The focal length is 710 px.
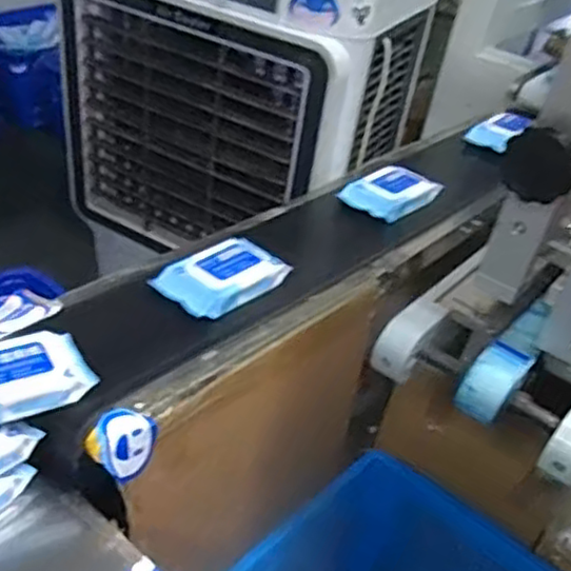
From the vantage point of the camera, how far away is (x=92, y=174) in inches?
65.10

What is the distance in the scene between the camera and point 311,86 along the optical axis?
1266mm

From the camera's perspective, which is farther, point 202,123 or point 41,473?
point 202,123

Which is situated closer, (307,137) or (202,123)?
(307,137)

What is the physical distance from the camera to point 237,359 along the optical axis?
90.0 cm

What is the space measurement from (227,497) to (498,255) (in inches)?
20.09

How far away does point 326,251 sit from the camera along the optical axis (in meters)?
1.274

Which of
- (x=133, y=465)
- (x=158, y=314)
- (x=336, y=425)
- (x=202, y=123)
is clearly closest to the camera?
(x=133, y=465)

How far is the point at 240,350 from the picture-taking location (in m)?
0.910

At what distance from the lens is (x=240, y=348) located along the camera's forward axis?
0.911 meters

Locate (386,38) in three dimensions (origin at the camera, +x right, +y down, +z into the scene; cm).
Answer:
(16.7, -41.4, 126.6)

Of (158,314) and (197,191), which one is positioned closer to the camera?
(158,314)

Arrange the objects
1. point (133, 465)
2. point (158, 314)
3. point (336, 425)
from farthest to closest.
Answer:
point (336, 425) → point (158, 314) → point (133, 465)

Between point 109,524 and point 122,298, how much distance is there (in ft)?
0.994

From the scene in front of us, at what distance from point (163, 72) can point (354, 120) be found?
39.2 centimetres

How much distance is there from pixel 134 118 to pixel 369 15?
1.841 feet

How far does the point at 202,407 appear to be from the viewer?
85.7 centimetres

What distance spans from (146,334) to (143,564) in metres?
0.290

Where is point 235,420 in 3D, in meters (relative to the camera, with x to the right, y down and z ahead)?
(-0.068, 0.183, 0.936)

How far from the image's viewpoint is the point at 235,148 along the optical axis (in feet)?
4.787

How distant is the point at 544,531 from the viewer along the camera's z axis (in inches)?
49.56

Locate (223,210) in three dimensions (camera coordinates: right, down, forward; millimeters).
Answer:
(-135, -157, 1529)

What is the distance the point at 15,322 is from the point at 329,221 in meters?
0.601
